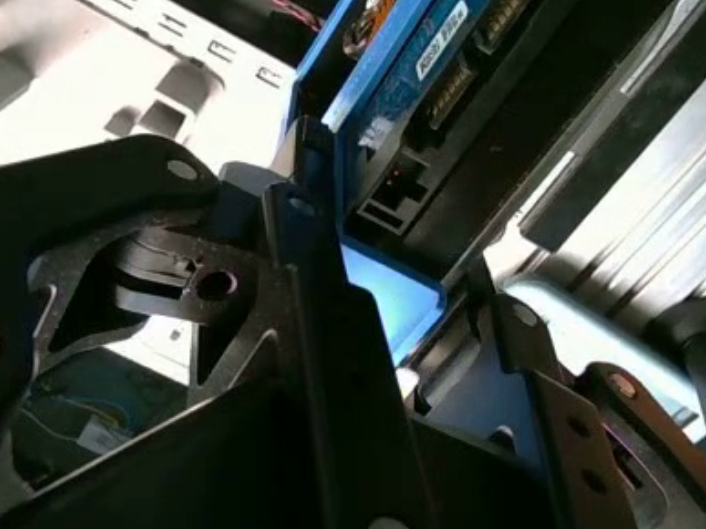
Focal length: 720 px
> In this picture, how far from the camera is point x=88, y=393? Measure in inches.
68.7 in
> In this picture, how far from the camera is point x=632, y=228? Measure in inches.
20.6 in
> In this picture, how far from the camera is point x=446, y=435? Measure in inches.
3.7 in
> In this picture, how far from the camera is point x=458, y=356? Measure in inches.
5.1 in
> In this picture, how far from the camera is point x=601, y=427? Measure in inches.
3.9 in
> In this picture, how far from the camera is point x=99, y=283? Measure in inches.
4.2 in
